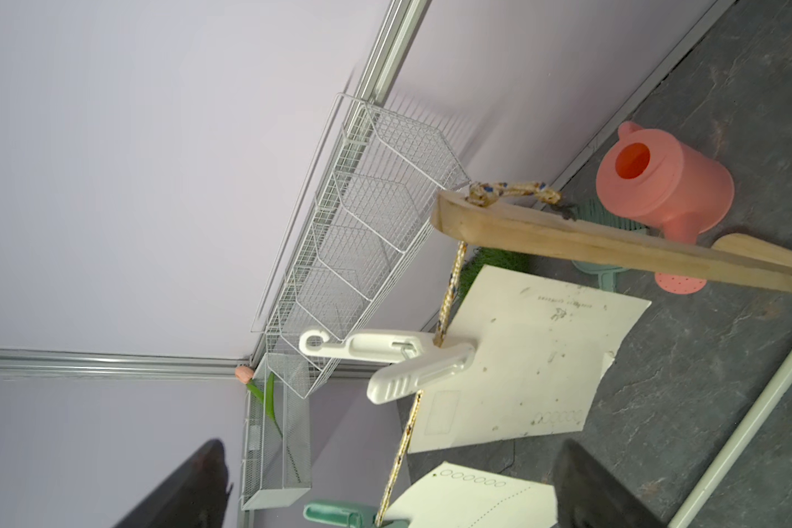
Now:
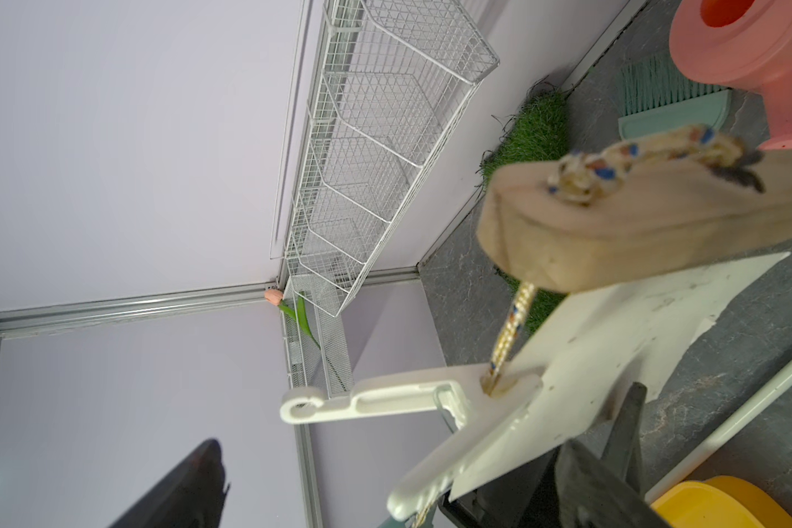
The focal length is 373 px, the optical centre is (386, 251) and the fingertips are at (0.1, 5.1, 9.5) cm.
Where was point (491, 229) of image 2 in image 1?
[435, 212]
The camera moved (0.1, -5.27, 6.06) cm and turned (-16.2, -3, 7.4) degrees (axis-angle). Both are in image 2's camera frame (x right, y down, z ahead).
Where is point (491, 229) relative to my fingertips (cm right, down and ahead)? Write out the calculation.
Same point in image 1: (435, 212)
Lens distortion: small
Without the rotation = (435, 212) rotated by (16.2, 3, -7.4) degrees = (447, 90)
Shift in y = 90 - 229 = -139 px
Pixels from centre = 90 - 251 = -161 px
Depth = (focal length · move down - pixels from centre · move ahead) / shift = (373 · (-5.27) - (-161) · 6.06) / (-139) = (-1965.71 - (-975.66)) / (-139) = -990.05 / (-139) = 7.1 cm
Right of the camera = (x - centre x) · depth / focal length = (491 - 386) · 7.1 / 373 = 2.0 cm
Down from the camera = (y - centre y) · depth / focal length = (229 - 251) · 7.1 / 373 = -0.4 cm
From the fingertips = (right, down, depth) - fingertips = (2.0, -0.4, 7.1) - (0.1, 5.1, 9.5) = (1.9, -5.5, -2.4) cm
Would the fingertips close on that exact spot? no
